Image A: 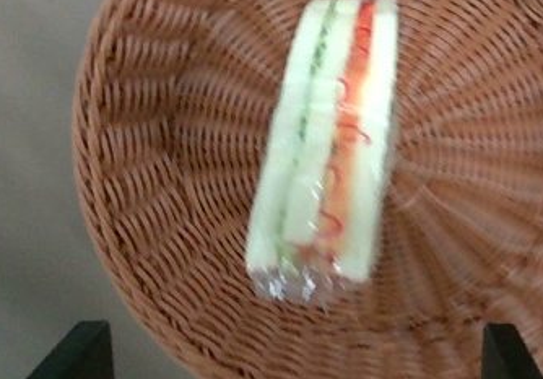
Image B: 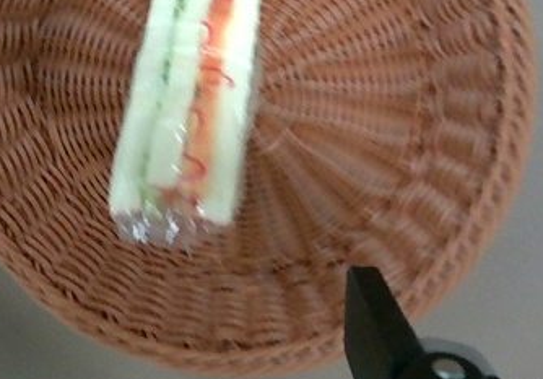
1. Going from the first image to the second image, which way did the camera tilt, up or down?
down
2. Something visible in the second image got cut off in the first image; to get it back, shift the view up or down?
down
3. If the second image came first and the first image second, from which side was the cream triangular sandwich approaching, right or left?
left
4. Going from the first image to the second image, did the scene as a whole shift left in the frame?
yes
